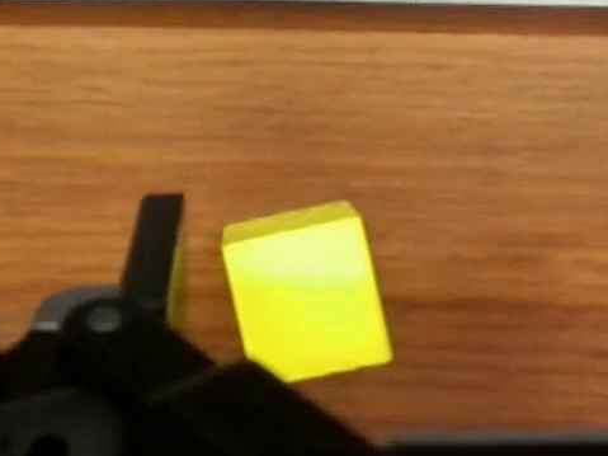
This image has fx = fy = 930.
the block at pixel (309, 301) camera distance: 206 mm
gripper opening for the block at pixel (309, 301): 33 mm
